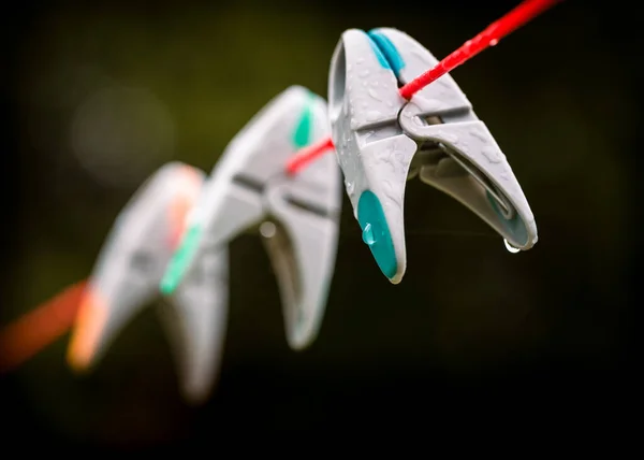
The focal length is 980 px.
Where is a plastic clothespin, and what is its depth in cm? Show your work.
Location: (275, 209)
Opposite edges: (275, 97), (294, 348)
Span in the image = sqrt((294 - 275)**2 + (348 - 97)**2) = 252 px
Physical span ~ 7.0 cm
Depth = focal length * physical span / span in the image = 980 * 7.0 / 252 = 27.2 cm
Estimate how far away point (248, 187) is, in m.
0.27
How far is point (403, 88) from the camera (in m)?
0.21
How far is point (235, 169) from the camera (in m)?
0.27
